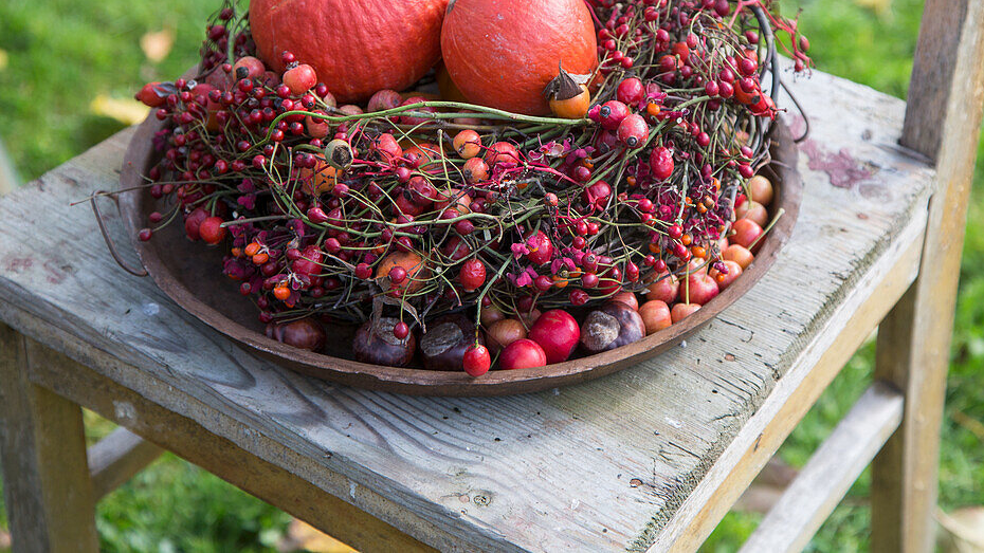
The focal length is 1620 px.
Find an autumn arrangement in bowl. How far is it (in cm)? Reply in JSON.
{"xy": [472, 145], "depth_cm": 75.7}
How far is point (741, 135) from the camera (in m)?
0.84
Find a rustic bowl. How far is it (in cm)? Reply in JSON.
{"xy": [246, 330], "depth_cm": 78.3}
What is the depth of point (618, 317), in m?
0.79
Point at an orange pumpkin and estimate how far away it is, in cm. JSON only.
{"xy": [356, 0], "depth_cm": 79.5}
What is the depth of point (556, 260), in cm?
75.1
